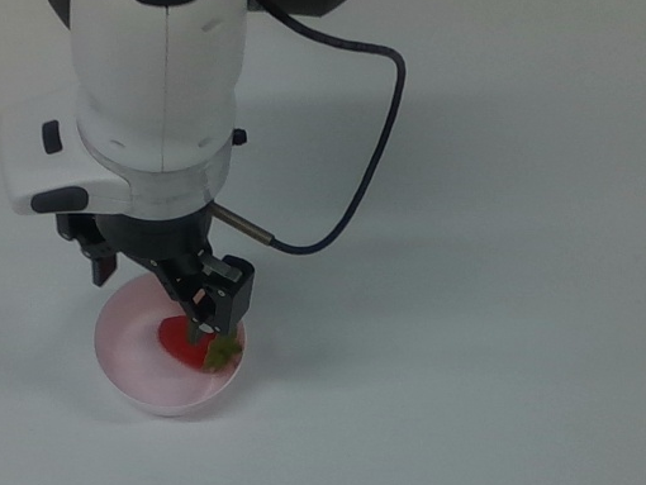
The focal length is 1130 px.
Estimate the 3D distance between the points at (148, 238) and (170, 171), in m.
0.07
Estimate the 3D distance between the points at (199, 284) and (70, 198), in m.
0.15
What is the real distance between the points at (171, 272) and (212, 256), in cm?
3.0
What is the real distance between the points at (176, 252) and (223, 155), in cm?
9.0
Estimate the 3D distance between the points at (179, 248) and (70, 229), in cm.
11.7
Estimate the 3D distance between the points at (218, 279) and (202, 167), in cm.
12.2
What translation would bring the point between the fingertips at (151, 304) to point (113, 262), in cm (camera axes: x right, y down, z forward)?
-2.7, -3.0, -0.2
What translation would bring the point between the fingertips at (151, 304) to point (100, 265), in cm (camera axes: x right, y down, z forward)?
-3.4, -2.7, -2.0
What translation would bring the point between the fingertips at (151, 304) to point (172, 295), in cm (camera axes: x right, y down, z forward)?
2.0, -0.3, -7.2
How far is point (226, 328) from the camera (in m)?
0.74
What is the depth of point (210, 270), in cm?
70.9
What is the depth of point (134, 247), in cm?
67.3
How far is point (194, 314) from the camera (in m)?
0.75
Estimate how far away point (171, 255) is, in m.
0.68
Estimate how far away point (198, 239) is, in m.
0.69
